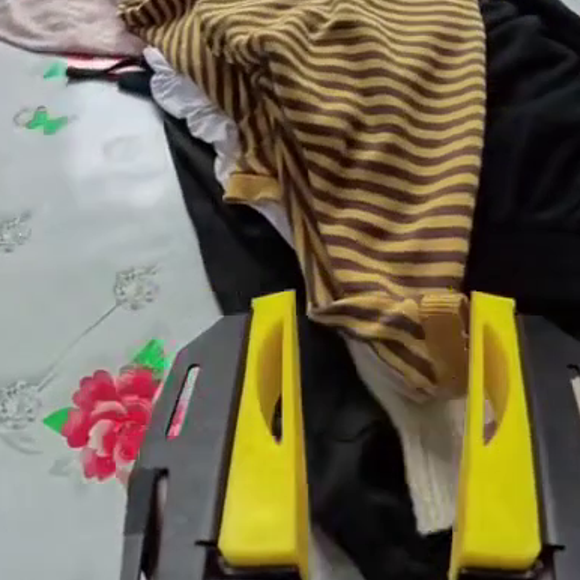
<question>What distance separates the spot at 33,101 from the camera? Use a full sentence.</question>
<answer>The spot at 33,101 appears at a camera distance of 39.5cm.</answer>
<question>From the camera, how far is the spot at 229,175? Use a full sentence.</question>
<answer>The range from the camera to the spot at 229,175 is 34.5cm.</answer>
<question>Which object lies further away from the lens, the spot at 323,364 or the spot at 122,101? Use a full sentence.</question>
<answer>Measured from the camera, the farther of the spot at 323,364 and the spot at 122,101 is the spot at 122,101.</answer>
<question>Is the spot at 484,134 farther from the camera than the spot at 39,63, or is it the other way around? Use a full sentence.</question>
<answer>Comparing the spot at 484,134 with the spot at 39,63, the object at greater depth is the spot at 39,63.</answer>
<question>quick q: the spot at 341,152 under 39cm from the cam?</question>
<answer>yes</answer>
